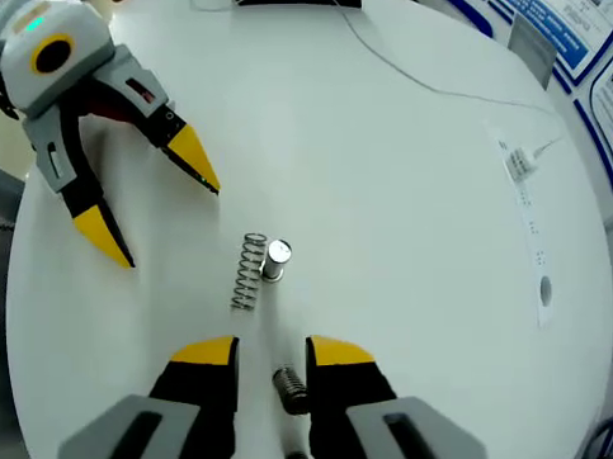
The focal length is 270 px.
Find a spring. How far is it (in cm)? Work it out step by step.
Location: (251, 256)
Endpoints: (242, 309), (256, 233)
Apparent size = √((256 − 242)² + (309 − 233)²) = 77 px
Actual size ≈ 5.4 cm
Depth = focal length × actual size / apparent size = 270 × 5.4 / 77 = 18.9 cm
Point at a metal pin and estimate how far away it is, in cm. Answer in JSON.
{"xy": [281, 250], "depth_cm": 12.9}
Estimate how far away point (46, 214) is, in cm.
17.8
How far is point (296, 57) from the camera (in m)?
0.277
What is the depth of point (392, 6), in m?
0.404
